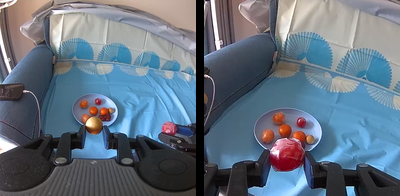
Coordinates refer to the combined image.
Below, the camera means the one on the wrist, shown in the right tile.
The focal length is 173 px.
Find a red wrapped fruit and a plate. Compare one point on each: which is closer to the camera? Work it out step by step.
Red wrapped fruit: at (287, 154), depth ≈ 12.6 cm
Plate: at (316, 129), depth ≈ 51.2 cm
Depths: 12.6 < 51.2
Closer to the camera: red wrapped fruit
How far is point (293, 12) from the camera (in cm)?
73.6
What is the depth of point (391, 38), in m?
0.616
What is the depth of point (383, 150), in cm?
45.8
